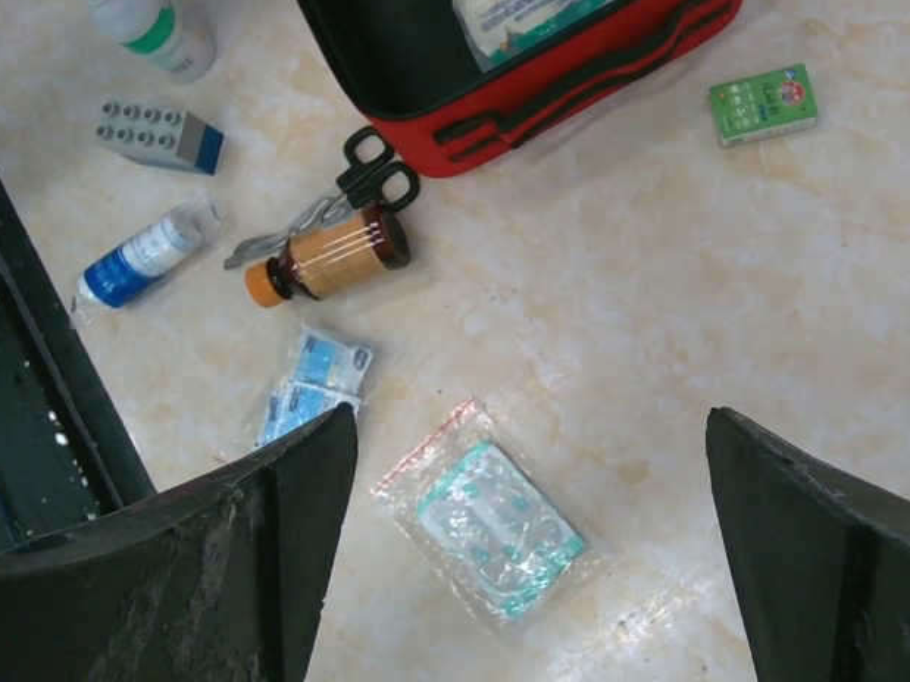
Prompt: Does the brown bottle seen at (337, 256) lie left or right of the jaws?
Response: Left.

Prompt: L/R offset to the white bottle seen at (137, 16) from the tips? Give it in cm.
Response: 25.6 cm left.

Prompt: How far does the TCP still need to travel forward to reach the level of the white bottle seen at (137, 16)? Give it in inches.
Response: 13.1 in.

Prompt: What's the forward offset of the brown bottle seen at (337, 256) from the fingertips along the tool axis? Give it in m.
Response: 0.203 m.

